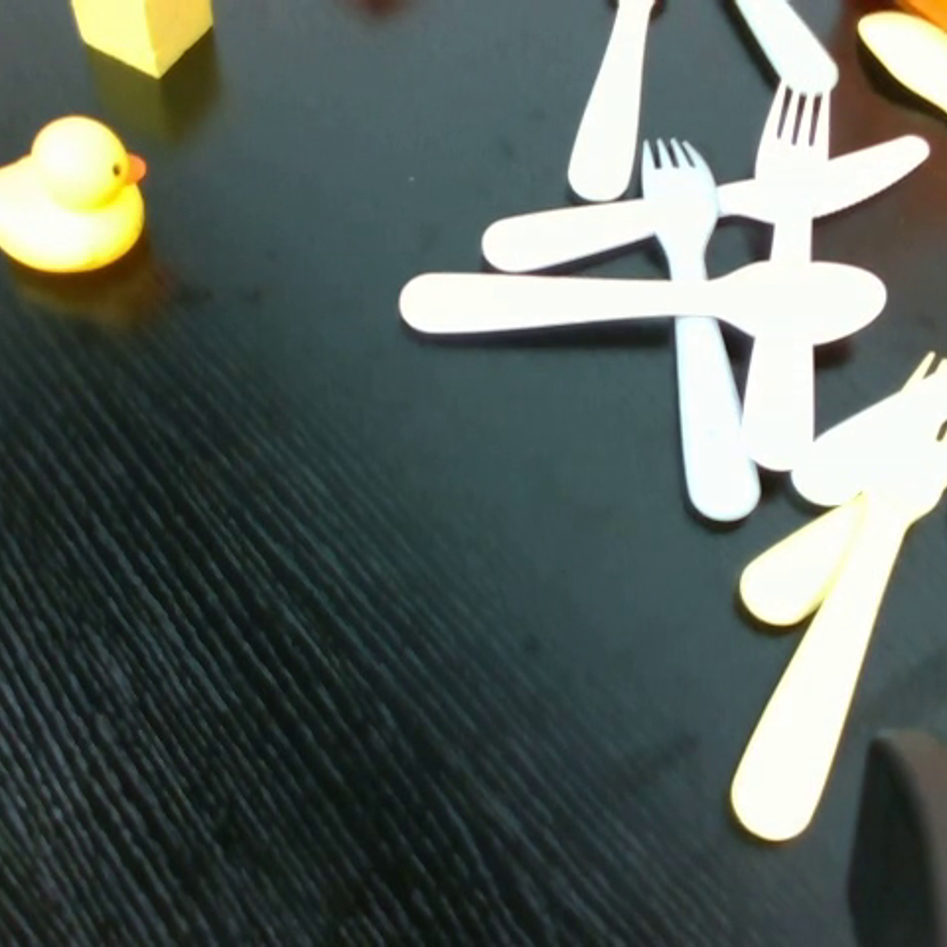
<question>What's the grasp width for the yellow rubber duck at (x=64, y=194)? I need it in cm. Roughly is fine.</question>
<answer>5 cm.</answer>
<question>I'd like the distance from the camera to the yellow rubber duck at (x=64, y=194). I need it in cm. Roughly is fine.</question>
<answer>38 cm.</answer>
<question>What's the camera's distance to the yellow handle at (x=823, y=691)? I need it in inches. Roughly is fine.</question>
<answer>13 in.</answer>
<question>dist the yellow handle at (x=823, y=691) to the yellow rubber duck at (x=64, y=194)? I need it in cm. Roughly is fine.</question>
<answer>27 cm.</answer>
